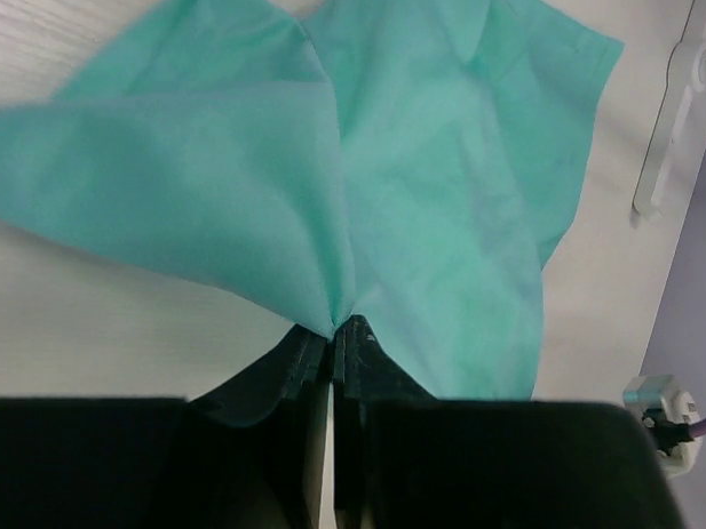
Input: Determine whether the point at [593, 184] is positioned farther from the camera than the point at [636, 239].
Output: no
Input: What depth does the camera see the point at [334, 29] at? I need it in inches. Just the number.
Output: 9.2
Input: Is the point at [658, 392] at less than 20 in from the camera?
Output: yes
Input: Give me the difference in range between the point at [642, 305] and the point at [105, 338], the first being farther. I need it in inches. Just the number.
Output: 16.5
Input: I'd like the distance from the camera to the point at [68, 265]. I need it in inches. Just the number.
Output: 7.5
Input: How far does the point at [593, 184] sit from the point at [334, 29]? I need it in inches. Just the number.
Output: 13.7
